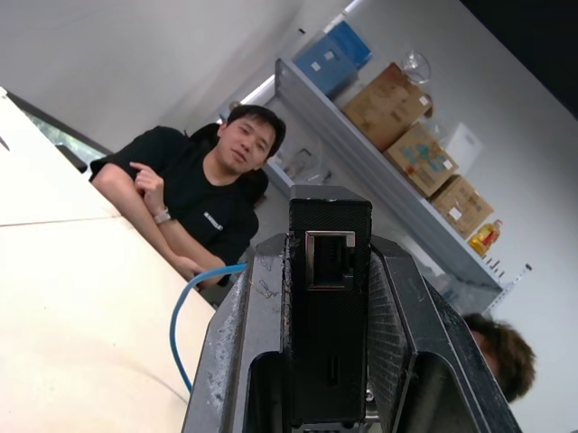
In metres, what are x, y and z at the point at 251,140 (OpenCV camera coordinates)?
(-0.106, -0.222, 1.008)

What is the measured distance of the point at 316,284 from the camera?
88 mm

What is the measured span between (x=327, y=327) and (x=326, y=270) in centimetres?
1.4

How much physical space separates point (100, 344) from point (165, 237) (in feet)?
2.186

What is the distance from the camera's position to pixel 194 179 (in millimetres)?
1038

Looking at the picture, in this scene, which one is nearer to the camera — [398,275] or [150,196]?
[398,275]

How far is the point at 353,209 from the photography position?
89 mm

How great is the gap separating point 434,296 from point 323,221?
0.031 meters

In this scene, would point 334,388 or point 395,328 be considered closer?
point 395,328

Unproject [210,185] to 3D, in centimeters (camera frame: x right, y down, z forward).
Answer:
(-23.3, -10.0, 106.3)

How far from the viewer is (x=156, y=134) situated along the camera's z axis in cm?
100.3

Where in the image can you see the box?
(328,317)

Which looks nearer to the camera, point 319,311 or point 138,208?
point 319,311

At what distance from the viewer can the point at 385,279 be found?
3.02 inches

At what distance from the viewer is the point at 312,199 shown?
89mm

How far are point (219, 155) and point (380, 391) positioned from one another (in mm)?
1014

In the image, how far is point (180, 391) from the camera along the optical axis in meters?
0.355

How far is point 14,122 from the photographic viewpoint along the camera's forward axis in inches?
22.35
